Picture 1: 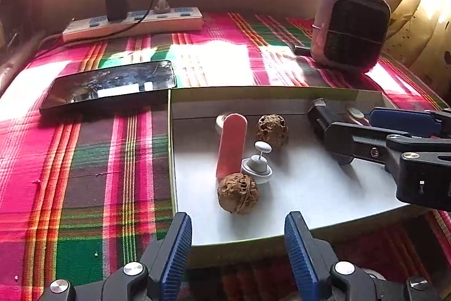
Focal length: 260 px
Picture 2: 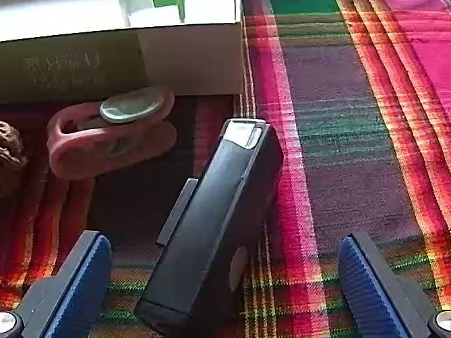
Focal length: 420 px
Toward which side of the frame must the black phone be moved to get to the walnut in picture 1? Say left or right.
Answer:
right
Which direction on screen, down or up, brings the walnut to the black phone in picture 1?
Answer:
up
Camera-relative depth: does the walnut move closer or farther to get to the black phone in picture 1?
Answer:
farther
